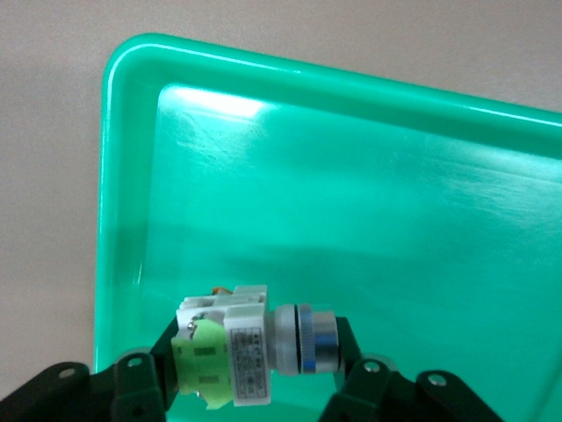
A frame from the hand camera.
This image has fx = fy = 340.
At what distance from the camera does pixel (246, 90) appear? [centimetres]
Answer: Roughly 19.3 cm
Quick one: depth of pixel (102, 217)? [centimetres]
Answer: Roughly 19.8 cm
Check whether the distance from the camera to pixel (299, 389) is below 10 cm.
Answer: No
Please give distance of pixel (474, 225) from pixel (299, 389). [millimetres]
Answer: Roughly 170 mm
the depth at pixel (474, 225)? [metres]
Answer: Roughly 0.211 m
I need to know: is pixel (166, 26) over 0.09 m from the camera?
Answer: Yes
